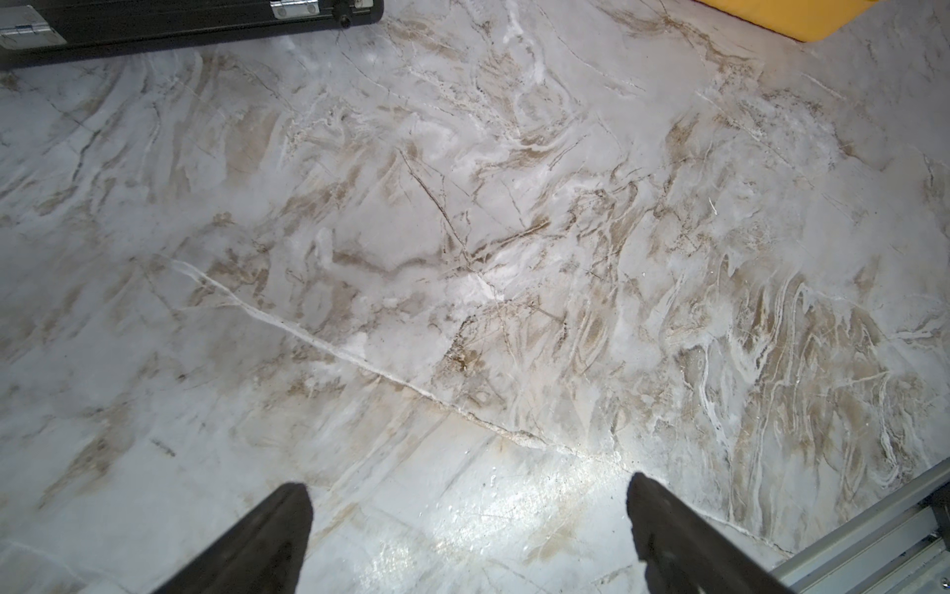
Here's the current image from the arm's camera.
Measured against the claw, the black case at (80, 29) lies left.
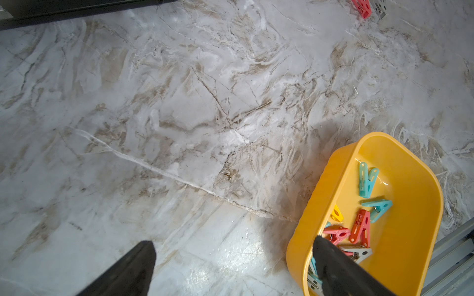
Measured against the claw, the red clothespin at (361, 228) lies right.
